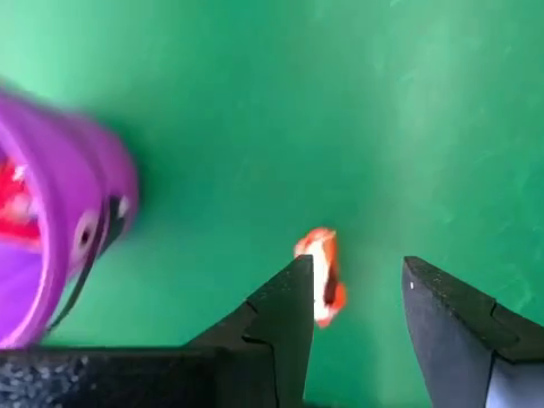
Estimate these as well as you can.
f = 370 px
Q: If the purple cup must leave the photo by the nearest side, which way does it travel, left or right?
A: left
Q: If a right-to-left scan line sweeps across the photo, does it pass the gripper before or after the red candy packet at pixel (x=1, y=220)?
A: before
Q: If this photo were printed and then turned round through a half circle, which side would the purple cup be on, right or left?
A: right
